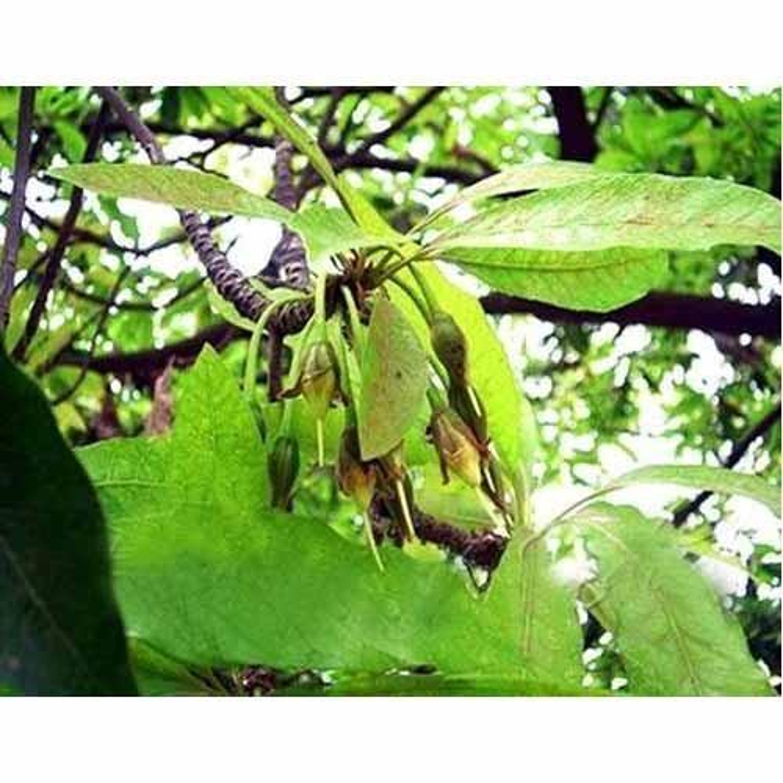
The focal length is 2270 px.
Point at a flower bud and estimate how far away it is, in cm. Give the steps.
Position in the image: (398, 490)
Edge pixels: (390, 451), (409, 539)
Size in the image = sqrt((409 - 390)^2 + (539 - 451)^2) = 90 px
Real size ≈ 2.1 cm
Depth = focal length * real size / size in the image = 2270 * 2.1 / 90 = 53.0 cm
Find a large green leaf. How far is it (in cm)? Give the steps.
Position in the image: (284, 566)
Edge pixels: (82, 453), (570, 688)
Size in the image = sqrt((570 - 82)^2 + (688 - 453)^2) = 542 px
Real size ≈ 12.3 cm
Depth = focal length * real size / size in the image = 2270 * 12.3 / 542 = 51.5 cm
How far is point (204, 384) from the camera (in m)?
0.525
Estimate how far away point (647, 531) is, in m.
0.587
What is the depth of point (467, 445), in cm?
52.7
